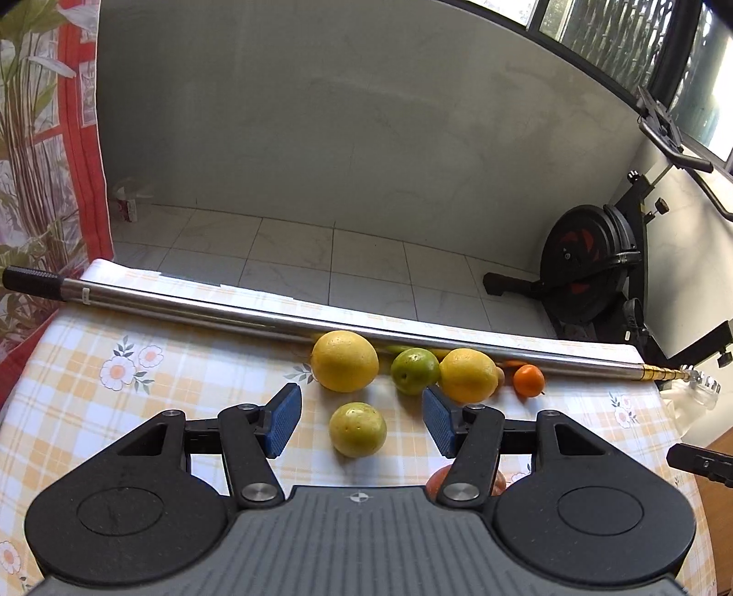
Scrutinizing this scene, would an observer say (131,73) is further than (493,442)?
Yes

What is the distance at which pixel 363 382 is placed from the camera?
11.99 inches

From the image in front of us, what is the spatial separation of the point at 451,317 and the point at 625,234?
28.27 inches

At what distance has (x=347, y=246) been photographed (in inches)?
52.68

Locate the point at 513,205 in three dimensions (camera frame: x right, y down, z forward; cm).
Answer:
(64.8, -44.2, 130.6)

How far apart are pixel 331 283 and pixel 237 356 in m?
0.874

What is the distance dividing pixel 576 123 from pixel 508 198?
17.91 inches

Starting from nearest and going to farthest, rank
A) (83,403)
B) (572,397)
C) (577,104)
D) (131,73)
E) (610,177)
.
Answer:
(83,403), (572,397), (131,73), (577,104), (610,177)

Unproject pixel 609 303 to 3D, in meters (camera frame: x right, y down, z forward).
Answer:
(0.867, -0.022, 0.962)

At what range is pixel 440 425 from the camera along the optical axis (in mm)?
114

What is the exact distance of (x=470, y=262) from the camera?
1471 millimetres

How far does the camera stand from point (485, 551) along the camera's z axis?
0.045 metres

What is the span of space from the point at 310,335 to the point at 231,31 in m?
1.138

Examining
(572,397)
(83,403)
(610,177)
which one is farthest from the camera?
(610,177)

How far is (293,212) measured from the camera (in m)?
1.340

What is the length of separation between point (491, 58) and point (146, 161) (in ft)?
4.498

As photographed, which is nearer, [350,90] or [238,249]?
[350,90]

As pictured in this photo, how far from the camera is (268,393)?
0.302 meters

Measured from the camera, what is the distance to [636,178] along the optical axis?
0.831 metres

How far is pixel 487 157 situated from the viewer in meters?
1.167

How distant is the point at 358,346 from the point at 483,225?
1.272m

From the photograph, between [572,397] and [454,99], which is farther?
[454,99]

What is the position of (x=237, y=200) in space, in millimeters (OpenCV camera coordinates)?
(-502, -445, 1284)
